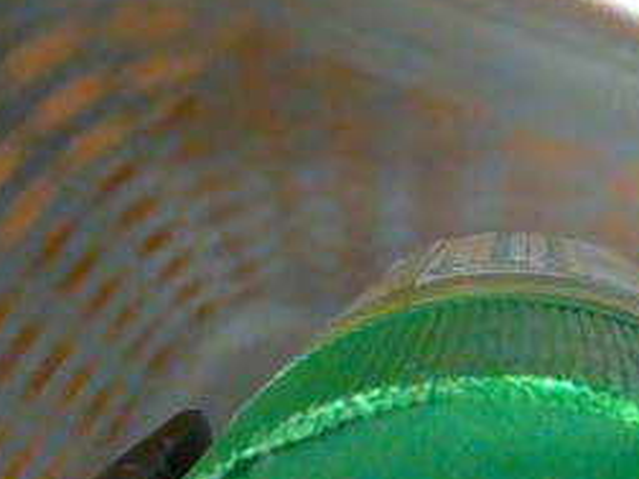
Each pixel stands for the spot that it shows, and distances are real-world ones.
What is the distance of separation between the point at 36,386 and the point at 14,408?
0.037 feet

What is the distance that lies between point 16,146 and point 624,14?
0.441 meters

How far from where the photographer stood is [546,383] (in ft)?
0.217

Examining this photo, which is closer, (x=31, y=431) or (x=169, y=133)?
(x=169, y=133)

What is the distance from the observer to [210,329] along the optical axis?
452mm

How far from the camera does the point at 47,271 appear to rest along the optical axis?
0.342 metres

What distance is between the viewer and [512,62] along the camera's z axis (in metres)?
0.234

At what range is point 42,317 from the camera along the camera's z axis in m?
0.350

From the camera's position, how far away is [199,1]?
28.6 cm

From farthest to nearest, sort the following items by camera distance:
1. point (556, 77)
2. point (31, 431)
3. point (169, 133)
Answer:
point (31, 431)
point (169, 133)
point (556, 77)

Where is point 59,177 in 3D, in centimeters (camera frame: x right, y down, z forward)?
(-9.0, -2.3, 32.6)

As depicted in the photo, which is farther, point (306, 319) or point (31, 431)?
point (306, 319)

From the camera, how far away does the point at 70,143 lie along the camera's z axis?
32.0cm

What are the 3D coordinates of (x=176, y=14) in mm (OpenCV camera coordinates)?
(-47, -77, 293)

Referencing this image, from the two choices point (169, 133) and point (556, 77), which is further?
point (169, 133)

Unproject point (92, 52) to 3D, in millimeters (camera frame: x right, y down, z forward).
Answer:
(-74, -64, 299)

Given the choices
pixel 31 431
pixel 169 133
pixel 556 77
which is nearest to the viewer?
pixel 556 77

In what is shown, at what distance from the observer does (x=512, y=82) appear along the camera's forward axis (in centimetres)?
23.7

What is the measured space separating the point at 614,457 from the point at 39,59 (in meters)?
0.258

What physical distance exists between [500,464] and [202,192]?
0.324 m

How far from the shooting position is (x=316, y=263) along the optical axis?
0.420 meters

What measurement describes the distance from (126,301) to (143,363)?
43 mm
